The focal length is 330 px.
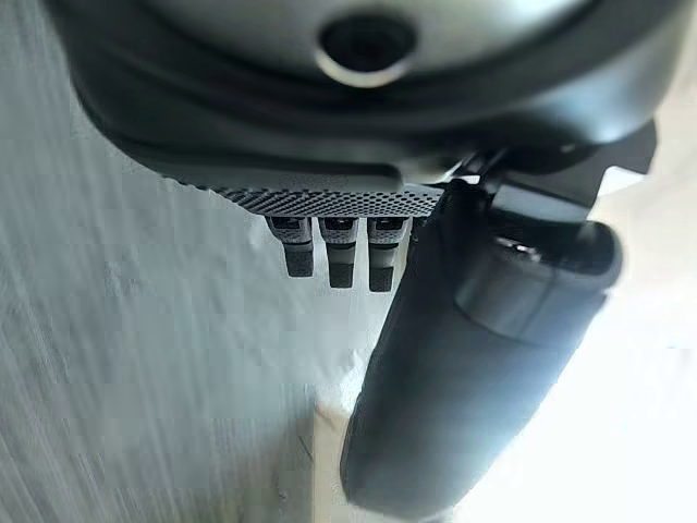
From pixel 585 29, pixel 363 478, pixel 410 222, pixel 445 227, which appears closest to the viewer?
pixel 585 29

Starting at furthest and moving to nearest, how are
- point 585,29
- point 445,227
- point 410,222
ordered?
point 410,222 > point 445,227 > point 585,29

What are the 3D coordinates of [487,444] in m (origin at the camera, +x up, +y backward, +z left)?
(-0.035, -0.068, -0.025)

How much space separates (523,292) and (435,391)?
1.05 inches

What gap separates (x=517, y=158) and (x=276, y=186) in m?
0.047

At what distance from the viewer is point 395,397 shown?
7.0cm

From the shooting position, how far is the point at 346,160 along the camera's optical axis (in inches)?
2.29

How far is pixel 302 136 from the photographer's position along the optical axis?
0.055m

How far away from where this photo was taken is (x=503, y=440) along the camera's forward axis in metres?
0.068

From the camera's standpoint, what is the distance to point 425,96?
47 mm

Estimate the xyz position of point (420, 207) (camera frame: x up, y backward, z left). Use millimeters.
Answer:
(21, -100, -17)

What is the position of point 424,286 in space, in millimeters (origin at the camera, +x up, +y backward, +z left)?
(-2, -63, -11)

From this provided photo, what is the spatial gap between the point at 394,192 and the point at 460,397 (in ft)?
0.159

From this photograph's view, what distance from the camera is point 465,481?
0.075 metres

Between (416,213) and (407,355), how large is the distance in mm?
54

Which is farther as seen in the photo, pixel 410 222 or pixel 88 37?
pixel 410 222

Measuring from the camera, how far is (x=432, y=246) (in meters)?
0.063

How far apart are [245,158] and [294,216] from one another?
0.193 ft

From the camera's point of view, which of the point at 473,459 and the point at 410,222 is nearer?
the point at 473,459

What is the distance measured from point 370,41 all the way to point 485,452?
0.077 m

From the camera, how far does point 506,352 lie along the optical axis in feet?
0.194

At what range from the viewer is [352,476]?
0.087 metres
